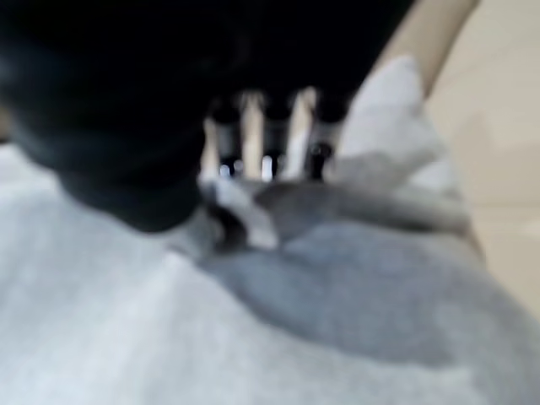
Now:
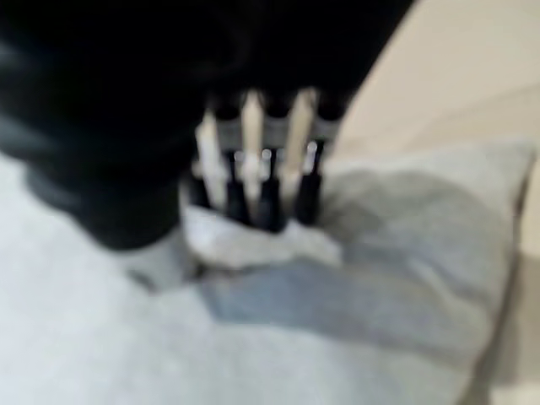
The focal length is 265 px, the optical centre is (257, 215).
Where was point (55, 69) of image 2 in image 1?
on the gripper
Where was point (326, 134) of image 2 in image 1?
on the gripper
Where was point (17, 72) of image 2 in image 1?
on the gripper
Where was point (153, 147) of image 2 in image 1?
on the gripper
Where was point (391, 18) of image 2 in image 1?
on the gripper
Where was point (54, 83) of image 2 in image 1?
on the gripper
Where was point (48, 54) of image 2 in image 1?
on the gripper
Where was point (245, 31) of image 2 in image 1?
on the gripper
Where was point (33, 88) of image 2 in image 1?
on the gripper
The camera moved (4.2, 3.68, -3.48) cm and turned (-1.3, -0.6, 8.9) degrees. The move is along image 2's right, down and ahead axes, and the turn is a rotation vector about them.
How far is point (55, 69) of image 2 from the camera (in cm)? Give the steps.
Same point in image 1: it moves with the camera, so can't triangulate
Depth by eye ≈ 4.8 cm
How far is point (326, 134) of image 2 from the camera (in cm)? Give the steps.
Same point in image 1: it moves with the camera, so can't triangulate
Depth by eye ≈ 10.7 cm
